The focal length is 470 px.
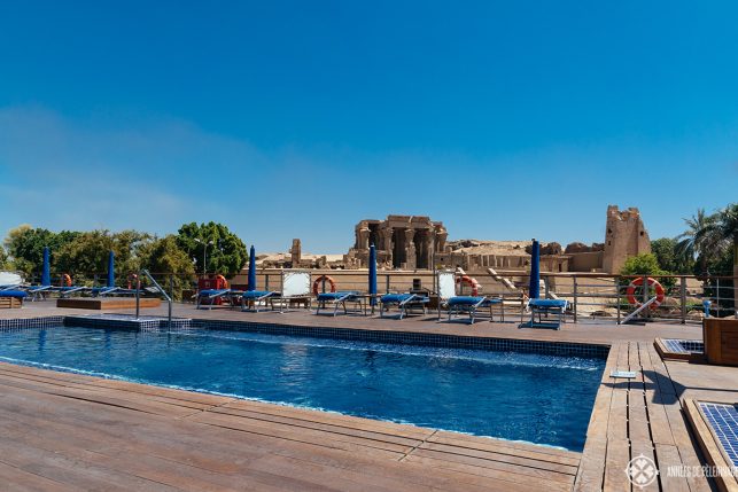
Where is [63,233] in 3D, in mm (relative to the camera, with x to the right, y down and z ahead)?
(-29814, -1233, 45688)

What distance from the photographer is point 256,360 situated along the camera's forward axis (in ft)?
23.5

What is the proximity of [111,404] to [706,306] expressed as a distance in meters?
7.26

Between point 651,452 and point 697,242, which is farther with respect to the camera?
point 697,242

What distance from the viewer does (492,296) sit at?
11961 millimetres

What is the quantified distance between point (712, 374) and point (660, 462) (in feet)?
9.01

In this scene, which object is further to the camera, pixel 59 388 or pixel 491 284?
pixel 491 284

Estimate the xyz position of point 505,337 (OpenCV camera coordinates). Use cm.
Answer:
(218, 147, 748)

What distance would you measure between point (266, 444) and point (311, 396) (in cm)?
264

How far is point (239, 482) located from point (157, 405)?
1.59 m

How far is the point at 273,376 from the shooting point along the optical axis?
6.08m

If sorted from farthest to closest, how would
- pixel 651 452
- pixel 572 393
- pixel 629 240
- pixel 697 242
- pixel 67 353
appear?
pixel 629 240, pixel 697 242, pixel 67 353, pixel 572 393, pixel 651 452

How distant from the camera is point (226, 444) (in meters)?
2.62

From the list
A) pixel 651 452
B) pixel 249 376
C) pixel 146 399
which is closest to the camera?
pixel 651 452

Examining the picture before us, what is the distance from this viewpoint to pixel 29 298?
17.4 metres

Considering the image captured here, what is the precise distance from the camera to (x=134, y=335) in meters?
9.72

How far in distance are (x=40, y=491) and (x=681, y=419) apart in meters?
3.55

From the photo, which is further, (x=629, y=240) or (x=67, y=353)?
(x=629, y=240)

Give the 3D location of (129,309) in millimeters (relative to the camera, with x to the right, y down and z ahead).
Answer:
(-7054, 1856, 13758)

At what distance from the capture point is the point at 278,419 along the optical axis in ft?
10.0

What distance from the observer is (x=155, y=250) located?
27891 mm

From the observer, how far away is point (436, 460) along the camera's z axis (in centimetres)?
235

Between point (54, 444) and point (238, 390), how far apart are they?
286 centimetres
